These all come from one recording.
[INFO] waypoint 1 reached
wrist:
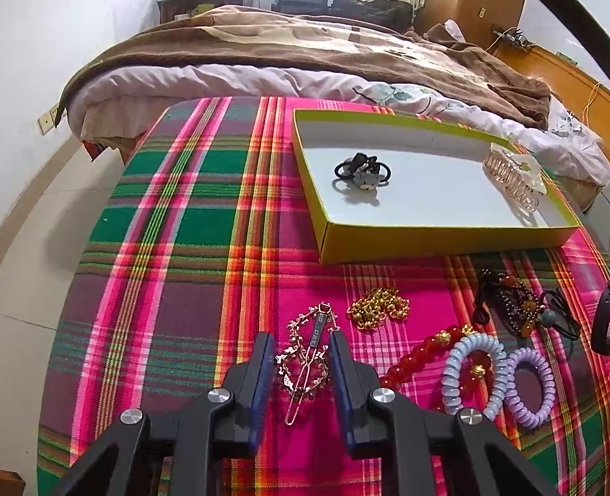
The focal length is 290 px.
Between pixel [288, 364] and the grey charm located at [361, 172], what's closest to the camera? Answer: It's pixel [288, 364].
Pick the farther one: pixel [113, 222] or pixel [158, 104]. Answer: pixel [158, 104]
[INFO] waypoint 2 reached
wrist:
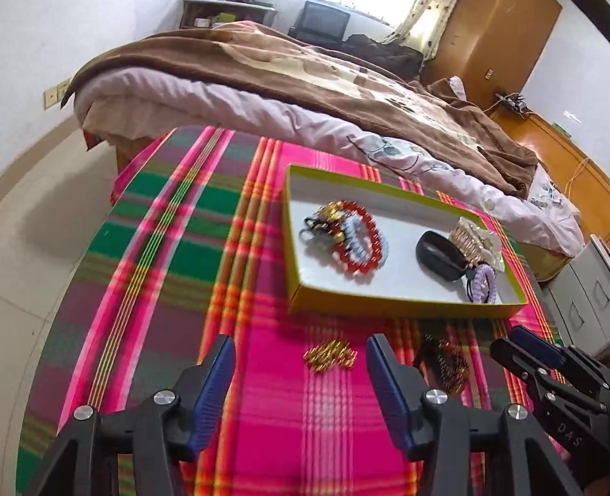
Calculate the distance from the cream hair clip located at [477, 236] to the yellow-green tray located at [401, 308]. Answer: roughly 7.6 inches
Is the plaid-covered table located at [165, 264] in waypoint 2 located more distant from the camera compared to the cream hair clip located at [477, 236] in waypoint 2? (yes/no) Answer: no
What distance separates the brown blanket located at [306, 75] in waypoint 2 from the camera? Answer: The camera is 35.0 inches from the brown blanket located at [306, 75] in waypoint 2.
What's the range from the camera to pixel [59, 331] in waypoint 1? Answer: Looks like 4.8 inches.
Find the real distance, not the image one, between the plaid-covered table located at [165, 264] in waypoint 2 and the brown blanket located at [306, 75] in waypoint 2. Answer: The distance is about 36.6 inches.
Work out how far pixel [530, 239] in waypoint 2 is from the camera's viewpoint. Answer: Close to 31.5 inches.
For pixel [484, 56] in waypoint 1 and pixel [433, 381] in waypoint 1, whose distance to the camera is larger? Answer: Pixel [484, 56] in waypoint 1 sits farther back.
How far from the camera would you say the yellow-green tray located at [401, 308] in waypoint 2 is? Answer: 8.4 inches from the camera.
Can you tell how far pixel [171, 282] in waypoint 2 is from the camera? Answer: Roughly 7.5 inches.
